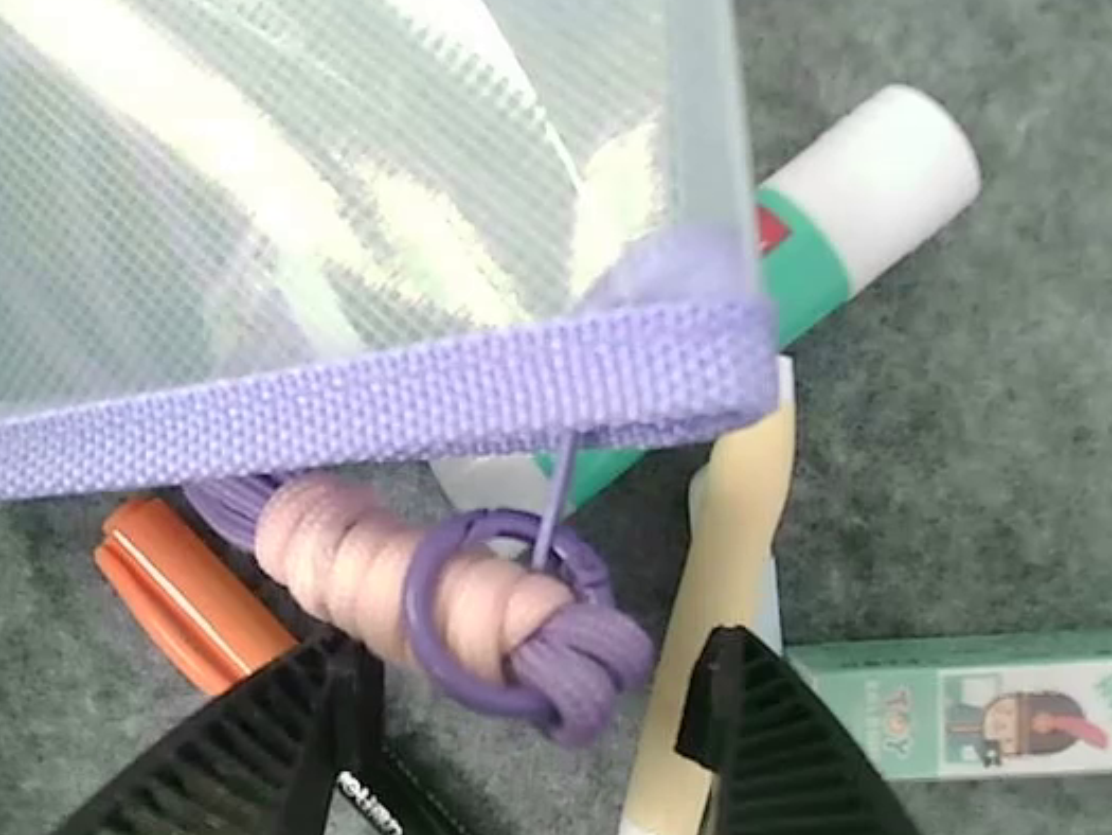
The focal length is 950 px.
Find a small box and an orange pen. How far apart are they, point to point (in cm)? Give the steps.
Small box: at (949, 706), depth ~ 13.1 cm
Orange pen: at (189, 588), depth ~ 14.2 cm
Difference in the image plane ~ 10.8 cm
Depth difference = 14.2 - 13.1 = 1.1 cm
Distance = sqrt(difference in the image plane**2 + depth difference**2) = sqrt(10.8**2 + 1.1**2) = 10.9 cm
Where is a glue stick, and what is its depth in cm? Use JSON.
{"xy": [865, 196], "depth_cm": 12.2}
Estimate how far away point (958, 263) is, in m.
0.139
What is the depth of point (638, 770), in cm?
13.5
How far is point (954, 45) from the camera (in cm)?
13.6
